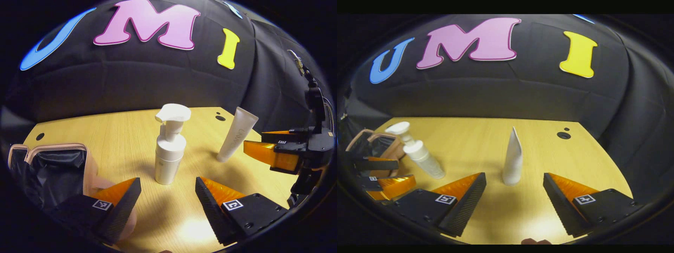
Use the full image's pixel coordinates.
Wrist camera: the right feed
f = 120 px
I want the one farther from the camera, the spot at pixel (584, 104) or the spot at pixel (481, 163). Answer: The spot at pixel (584, 104).
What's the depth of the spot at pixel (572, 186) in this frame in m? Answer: 0.089m.
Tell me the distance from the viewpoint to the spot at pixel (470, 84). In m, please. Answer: 0.386m.
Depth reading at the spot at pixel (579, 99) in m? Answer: 0.403m.
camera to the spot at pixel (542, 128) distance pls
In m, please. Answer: 0.435m.
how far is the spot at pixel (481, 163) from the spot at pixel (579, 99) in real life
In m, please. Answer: 0.477m.
